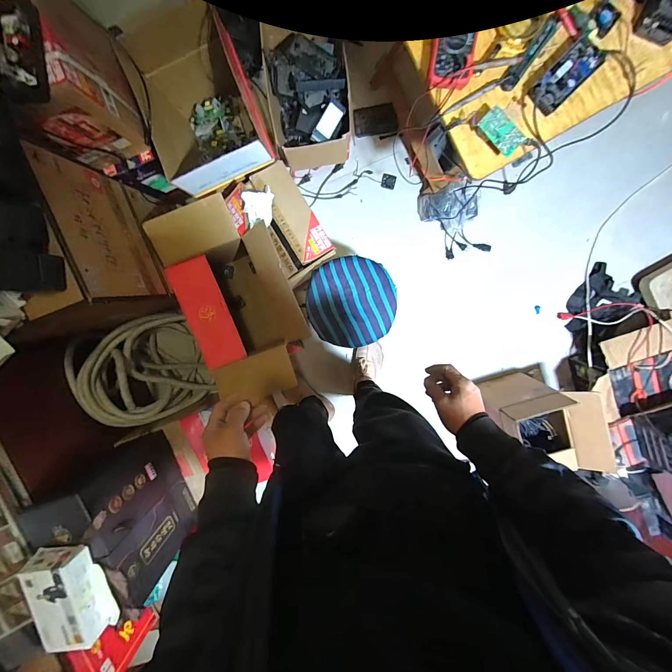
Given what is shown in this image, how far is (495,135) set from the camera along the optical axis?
64.8 centimetres

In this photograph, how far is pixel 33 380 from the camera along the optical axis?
0.956 meters

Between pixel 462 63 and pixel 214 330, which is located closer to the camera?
pixel 462 63

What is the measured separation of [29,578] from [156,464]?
1.176 feet

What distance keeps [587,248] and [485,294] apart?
1.306 ft

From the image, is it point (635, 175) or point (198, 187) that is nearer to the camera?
point (198, 187)

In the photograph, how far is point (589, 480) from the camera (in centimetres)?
111.8

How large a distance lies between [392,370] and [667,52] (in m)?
1.055

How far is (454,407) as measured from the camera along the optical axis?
0.489 meters

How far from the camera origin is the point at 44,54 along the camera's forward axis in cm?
63.2

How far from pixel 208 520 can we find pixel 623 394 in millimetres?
1340

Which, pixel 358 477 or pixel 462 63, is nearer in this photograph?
pixel 358 477

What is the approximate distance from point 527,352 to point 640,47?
94.8 centimetres

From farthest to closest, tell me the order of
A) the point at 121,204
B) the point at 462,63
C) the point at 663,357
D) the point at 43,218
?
the point at 663,357 > the point at 121,204 > the point at 43,218 > the point at 462,63

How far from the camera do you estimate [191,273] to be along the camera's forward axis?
1.040 meters

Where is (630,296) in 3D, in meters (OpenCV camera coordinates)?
(1.113, -0.148, 1.180)

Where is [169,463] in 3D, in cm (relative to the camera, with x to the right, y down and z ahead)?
(-58.0, 44.6, 109.4)

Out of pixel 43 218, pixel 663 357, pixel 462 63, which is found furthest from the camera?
pixel 663 357

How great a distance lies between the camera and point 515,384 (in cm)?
120.0

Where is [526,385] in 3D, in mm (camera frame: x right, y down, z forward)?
(699, 183, 1151)

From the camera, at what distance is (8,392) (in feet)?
2.919

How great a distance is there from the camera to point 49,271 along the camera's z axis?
26.72 inches

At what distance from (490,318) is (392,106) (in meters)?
0.878
